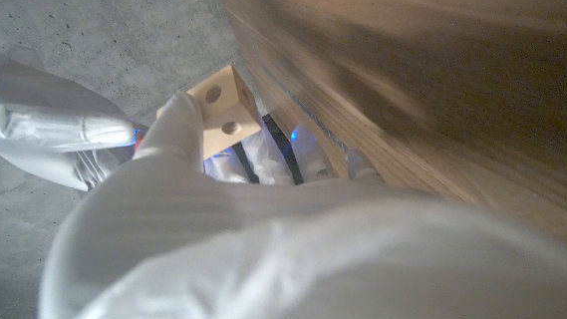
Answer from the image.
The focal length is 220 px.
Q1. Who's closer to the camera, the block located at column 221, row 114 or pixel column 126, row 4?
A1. block located at column 221, row 114

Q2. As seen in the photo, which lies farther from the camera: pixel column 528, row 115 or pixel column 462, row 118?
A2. pixel column 462, row 118

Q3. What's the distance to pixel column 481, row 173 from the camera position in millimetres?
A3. 136

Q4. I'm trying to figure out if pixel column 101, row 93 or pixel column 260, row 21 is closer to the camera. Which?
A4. pixel column 260, row 21

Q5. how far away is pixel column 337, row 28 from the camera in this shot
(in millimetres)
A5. 202

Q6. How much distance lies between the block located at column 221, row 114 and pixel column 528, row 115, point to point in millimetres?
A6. 143

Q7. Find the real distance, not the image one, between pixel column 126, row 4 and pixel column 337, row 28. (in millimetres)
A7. 654

